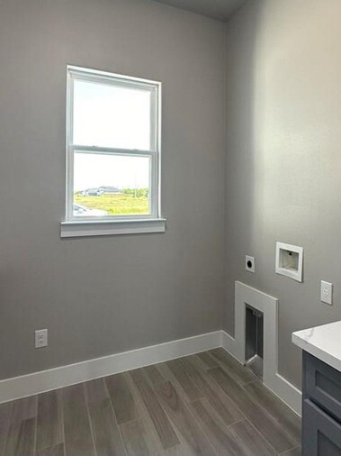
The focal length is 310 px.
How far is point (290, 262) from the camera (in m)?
2.180
